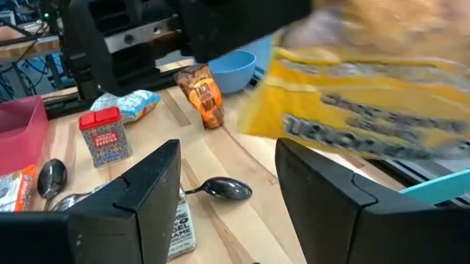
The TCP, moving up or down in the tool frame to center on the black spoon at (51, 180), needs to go 19.8 centimeters down.
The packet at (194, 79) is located 40.9 centimeters from the end effector's fingertips.
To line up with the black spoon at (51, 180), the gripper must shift left.
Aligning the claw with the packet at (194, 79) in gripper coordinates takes 3.5 centimeters left and 7.9 centimeters down.
